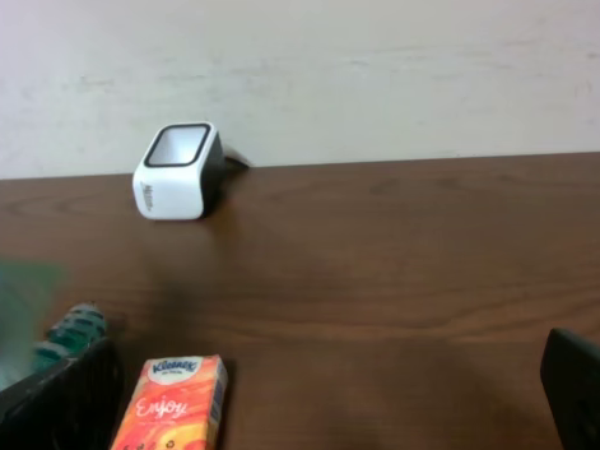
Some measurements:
Input: how much deeper in the frame is pixel (38, 222) than the tissue pack seen at (170, 403)
Options: 30 centimetres | 55 centimetres | 101 centimetres
Output: 30 centimetres
Input: Estimate the distance from the camera to pixel (519, 406).
Options: 50 centimetres | 12 centimetres | 25 centimetres
Output: 25 centimetres
Input: What's the length of the vector from pixel (38, 222) to the tissue pack seen at (170, 403)?
Options: 12 centimetres | 22 centimetres | 41 centimetres
Output: 41 centimetres
